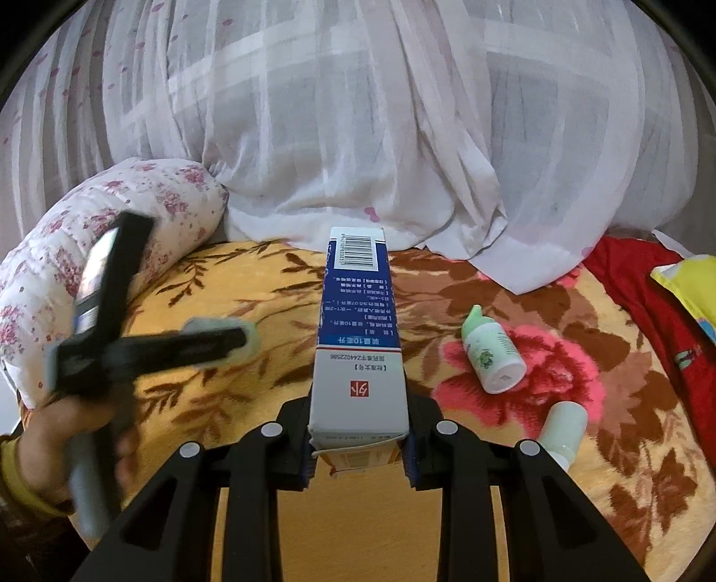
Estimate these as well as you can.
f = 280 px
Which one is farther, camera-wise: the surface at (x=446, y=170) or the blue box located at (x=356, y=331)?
The surface at (x=446, y=170).
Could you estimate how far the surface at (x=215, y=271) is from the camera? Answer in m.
Roughly 0.506 m from the viewpoint.
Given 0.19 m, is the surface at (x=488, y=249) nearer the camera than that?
no
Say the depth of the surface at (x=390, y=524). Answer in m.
Looks like 0.152 m.
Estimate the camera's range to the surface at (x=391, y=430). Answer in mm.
The camera is 73 mm from the surface at (x=391, y=430).
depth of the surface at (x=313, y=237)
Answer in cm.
I'd estimate 53.5 cm.
